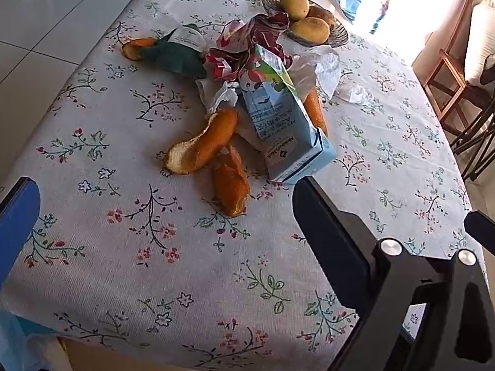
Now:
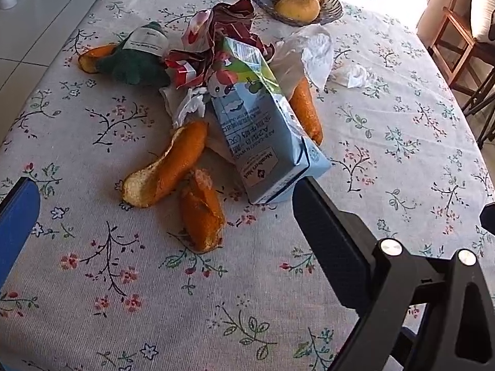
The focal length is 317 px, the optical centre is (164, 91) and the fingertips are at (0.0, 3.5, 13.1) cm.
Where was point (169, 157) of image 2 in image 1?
[206, 135]
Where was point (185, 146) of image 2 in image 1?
[219, 128]
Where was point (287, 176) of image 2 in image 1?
[304, 156]
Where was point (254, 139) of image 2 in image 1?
[278, 127]
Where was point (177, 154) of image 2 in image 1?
[212, 134]
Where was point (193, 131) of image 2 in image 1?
[226, 117]
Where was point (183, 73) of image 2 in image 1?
[221, 67]
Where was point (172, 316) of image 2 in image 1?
[205, 269]
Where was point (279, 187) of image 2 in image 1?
[296, 167]
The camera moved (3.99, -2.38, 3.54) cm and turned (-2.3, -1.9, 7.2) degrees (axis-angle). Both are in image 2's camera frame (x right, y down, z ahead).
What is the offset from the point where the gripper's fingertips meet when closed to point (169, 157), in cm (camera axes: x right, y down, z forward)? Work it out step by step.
In image 1: (206, 135)
Lens distortion: small
Without the rotation = (206, 135) rotated by (2.3, 1.9, -7.2) degrees = (221, 116)
Shift in x = 221 − 169 = 52 px
Pixels from centre = 221 − 164 = 57 px
Depth = (focal length × move right − pixels from centre × move ahead) / shift = (317 × 3.99 − 57 × 3.54) / 52 = (1264.83 − 201.78) / 52 = 1063.05 / 52 = 20.4 cm
Right of the camera = (x − centre x) × depth / focal length = (169 − 164) × 20.4 / 317 = 0.3 cm
Down from the camera = (y − centre y) × depth / focal length = (157 − 91) × 20.4 / 317 = 4.2 cm
Offset = (right, down, depth) − fingertips = (0.3, 4.2, 20.4) − (0.0, 3.5, 13.1) = (0.3, 0.7, 7.3) cm
Would closing now pinch that exact spot? no
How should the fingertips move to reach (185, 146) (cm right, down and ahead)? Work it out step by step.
In image 1: (219, 128)
Lens distortion: small
Without the rotation = (219, 128) rotated by (2.3, 1.9, -7.2) degrees = (233, 108)
Shift in x = 233 − 185 = 48 px
Pixels from centre = 233 − 164 = 69 px
Depth = (focal length × move right − pixels from centre × move ahead) / shift = (317 × 3.99 − 69 × 3.54) / 48 = (1264.83 − 244.26) / 48 = 1020.57 / 48 = 21.3 cm
Right of the camera = (x − centre x) × depth / focal length = (185 − 164) × 21.3 / 317 = 1.4 cm
Down from the camera = (y − centre y) × depth / focal length = (146 − 91) × 21.3 / 317 = 3.7 cm
Offset = (right, down, depth) − fingertips = (1.4, 3.7, 21.3) − (0.0, 3.5, 13.1) = (1.4, 0.2, 8.2) cm
Would closing now pinch that exact spot? no
